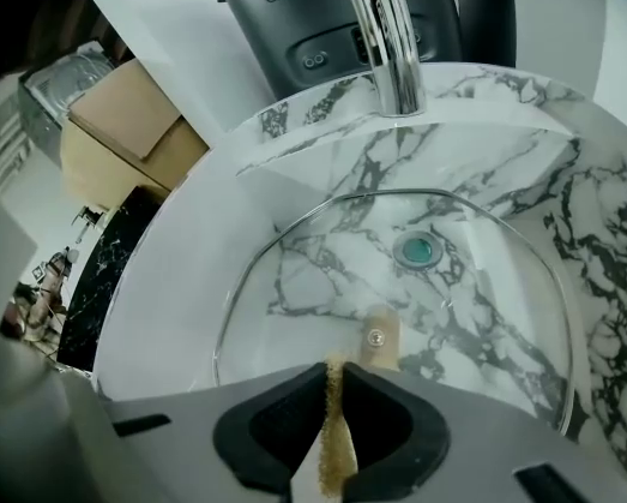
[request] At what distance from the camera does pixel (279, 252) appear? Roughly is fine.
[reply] about 29 centimetres
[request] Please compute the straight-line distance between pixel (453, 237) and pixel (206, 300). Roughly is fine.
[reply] about 29 centimetres
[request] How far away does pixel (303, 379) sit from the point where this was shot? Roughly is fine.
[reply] about 8 centimetres
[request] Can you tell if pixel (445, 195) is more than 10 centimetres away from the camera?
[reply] yes
